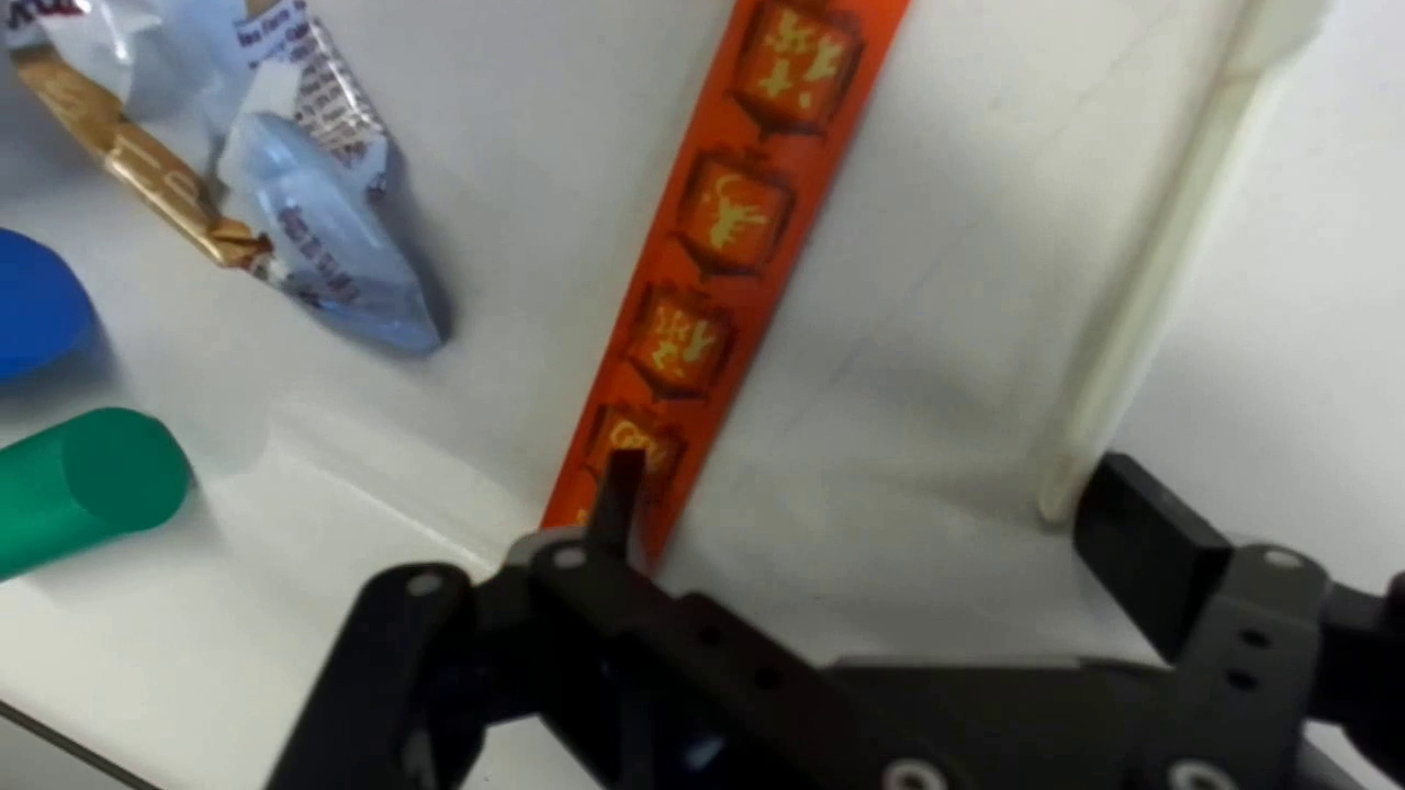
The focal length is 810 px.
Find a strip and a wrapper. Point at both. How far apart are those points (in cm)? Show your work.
Strip: at (797, 64), depth ≈ 13.5 cm
Wrapper: at (202, 89), depth ≈ 13.5 cm
Offset in the image plane ≈ 10.0 cm
Depth offset = 13.5 - 13.5 = 0.0 cm
Total distance = √(offset in the image plane² + depth offset²) = √(10.0² + 0.0²) = 10.0 cm
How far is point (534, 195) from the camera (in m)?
0.16
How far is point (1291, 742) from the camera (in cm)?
7.4
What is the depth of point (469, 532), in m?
0.19
